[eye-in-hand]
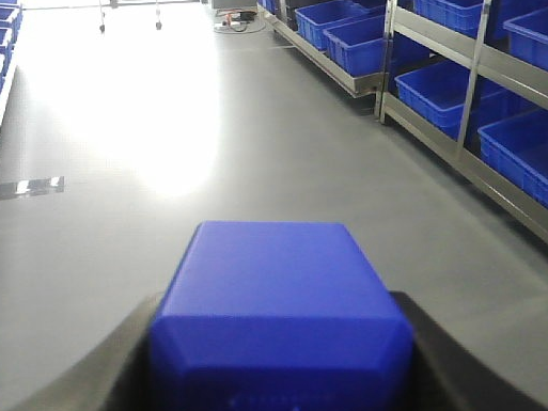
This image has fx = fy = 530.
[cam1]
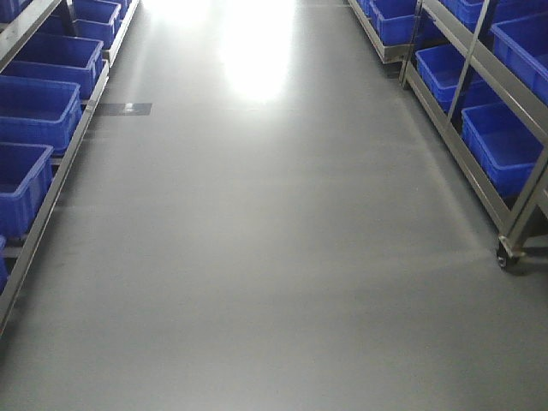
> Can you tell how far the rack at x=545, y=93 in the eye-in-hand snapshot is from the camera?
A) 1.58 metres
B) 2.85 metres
A
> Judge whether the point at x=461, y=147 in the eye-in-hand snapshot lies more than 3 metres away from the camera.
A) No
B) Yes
A
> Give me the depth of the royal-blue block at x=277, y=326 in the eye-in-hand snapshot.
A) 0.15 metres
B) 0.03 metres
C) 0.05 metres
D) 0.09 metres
D
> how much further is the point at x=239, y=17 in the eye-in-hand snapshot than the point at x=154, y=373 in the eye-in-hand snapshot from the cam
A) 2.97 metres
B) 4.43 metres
B
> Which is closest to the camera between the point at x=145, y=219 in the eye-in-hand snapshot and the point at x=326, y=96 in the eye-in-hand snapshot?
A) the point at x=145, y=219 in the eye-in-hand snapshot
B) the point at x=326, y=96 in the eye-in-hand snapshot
A
